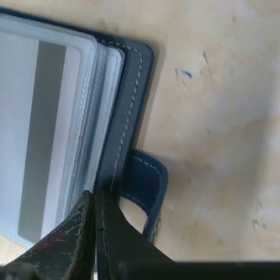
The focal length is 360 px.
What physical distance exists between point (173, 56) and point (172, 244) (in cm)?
7.5

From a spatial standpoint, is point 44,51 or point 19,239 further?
point 19,239

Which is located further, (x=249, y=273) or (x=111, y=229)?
(x=111, y=229)

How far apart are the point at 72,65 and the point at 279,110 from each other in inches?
2.90

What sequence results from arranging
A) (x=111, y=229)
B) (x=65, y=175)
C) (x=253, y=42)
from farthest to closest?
(x=65, y=175) > (x=253, y=42) > (x=111, y=229)

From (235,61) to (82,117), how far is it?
0.057 m

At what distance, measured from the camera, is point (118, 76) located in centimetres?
13.4

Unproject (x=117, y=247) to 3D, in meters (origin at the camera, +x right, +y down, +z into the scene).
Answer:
(-0.006, 0.026, 0.086)

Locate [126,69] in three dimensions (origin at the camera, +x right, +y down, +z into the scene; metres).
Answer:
(-0.005, -0.026, 0.136)

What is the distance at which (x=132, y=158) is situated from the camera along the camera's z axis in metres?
0.145

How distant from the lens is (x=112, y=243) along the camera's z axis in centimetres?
8.8

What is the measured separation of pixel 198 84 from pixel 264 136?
0.029 metres

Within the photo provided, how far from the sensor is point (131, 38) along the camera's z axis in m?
0.138

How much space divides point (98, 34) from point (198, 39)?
39 mm

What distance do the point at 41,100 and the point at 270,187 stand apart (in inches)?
3.58

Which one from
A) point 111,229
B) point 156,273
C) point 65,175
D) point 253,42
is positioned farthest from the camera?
point 65,175

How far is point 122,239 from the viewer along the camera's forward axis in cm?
9.2

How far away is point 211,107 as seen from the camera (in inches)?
5.26

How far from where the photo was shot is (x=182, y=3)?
12.9 centimetres

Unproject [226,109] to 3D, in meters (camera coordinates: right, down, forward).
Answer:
(0.030, -0.011, 0.132)

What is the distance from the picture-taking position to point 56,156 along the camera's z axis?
0.472 feet

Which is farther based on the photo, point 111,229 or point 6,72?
point 6,72

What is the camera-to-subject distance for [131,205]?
152 millimetres
